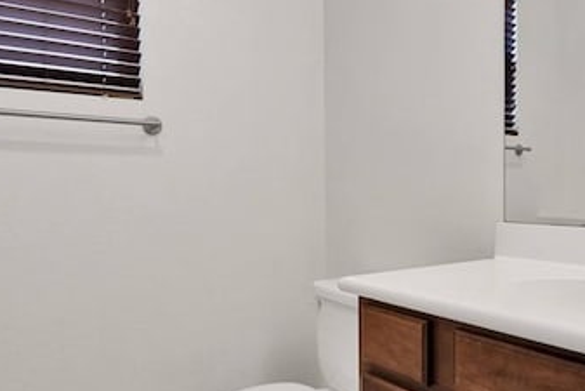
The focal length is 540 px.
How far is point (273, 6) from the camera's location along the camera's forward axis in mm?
2027

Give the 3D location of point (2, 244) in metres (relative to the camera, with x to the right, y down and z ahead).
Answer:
(-0.81, 0.14, 1.60)

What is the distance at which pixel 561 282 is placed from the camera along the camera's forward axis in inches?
42.2

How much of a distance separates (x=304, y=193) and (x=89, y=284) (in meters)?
0.82

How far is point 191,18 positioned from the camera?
6.12 ft

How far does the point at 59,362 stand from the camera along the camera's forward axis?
1.67 m

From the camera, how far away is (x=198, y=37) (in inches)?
73.9

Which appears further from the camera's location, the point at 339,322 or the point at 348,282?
the point at 339,322

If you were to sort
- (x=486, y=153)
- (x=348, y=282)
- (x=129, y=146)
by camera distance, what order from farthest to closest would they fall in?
(x=129, y=146) → (x=486, y=153) → (x=348, y=282)

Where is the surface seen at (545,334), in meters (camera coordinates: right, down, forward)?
(0.35, 0.19, 0.70)

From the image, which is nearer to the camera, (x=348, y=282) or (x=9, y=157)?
(x=348, y=282)

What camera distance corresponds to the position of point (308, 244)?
2083 millimetres

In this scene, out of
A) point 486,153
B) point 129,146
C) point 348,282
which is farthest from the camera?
point 129,146

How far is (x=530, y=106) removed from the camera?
1.40 metres

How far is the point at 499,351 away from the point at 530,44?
0.95m

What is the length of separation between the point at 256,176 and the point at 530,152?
0.97m

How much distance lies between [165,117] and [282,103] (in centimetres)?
45

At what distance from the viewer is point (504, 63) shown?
143 centimetres

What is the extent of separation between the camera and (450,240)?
1569 millimetres

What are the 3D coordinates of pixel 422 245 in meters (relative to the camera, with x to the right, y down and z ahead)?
(0.42, 0.16, 1.67)

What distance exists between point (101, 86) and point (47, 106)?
6.7 inches

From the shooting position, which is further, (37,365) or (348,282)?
(37,365)

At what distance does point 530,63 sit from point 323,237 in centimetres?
102
